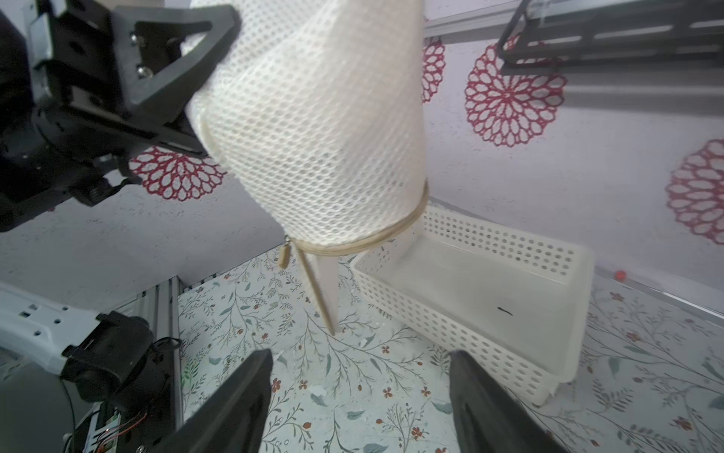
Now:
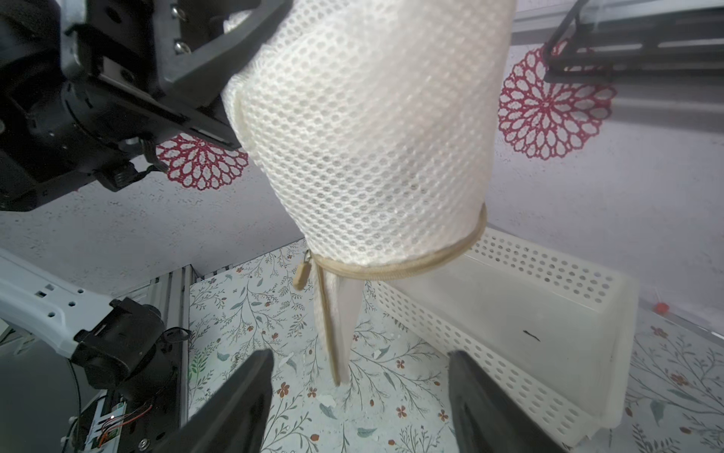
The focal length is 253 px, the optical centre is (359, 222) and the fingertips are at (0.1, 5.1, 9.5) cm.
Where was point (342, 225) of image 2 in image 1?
[306, 215]
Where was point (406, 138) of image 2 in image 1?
[345, 144]
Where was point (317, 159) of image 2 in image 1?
[278, 166]
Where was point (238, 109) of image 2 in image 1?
[206, 131]
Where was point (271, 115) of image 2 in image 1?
[235, 135]
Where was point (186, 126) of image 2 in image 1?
[155, 140]
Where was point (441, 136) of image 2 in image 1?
[374, 139]
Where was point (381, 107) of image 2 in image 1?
[322, 122]
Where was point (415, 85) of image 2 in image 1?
[345, 104]
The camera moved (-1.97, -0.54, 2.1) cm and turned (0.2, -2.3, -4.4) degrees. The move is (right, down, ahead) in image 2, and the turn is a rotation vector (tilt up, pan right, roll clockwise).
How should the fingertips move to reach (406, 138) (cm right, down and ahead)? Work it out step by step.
In image 1: (345, 144)
Lens distortion: small
Corrected for the turn = (345, 144) rotated by (-0.2, 2.3, 4.4) degrees = (361, 145)
Parallax in x = 361 − 406 = -45 px
Pixels from centre = 361 − 359 = 2 px
Depth = (focal length × move right − pixels from centre × move ahead) / parallax = (253 × (-1.97) − 2 × 2.1) / (-45) = (-498.41 − 4.2) / (-45) = -502.61 / (-45) = 11.2 cm
Right of the camera ≈ 2.1 cm
Down from the camera ≈ -3.4 cm
Offset = (right, down, depth) − fingertips = (2.1, -3.4, 11.2) − (0.1, 5.1, 9.5) = (2.0, -8.5, 1.7) cm
Between the fingers? no
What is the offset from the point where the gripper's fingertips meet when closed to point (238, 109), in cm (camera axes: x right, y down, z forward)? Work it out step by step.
In image 1: (206, 131)
Lens distortion: small, but non-square pixels can throw off triangulation
Depth by eye ≈ 12.6 cm
Right of the camera ≈ -6.0 cm
Down from the camera ≈ -5.2 cm
Offset = (right, down, depth) − fingertips = (-6.0, -5.2, 12.6) − (0.1, 5.1, 9.5) = (-6.1, -10.3, 3.1) cm
Between the fingers? no
